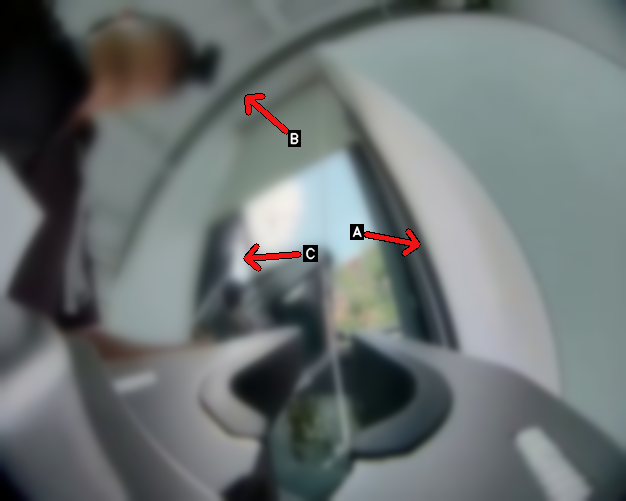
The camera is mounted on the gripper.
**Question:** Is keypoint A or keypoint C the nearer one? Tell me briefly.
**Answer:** Keypoint A is in front.

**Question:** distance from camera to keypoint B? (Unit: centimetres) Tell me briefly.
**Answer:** I'd estimate 93.7 cm.

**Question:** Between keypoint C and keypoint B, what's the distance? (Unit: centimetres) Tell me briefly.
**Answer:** My estimate is 111.3 cm.

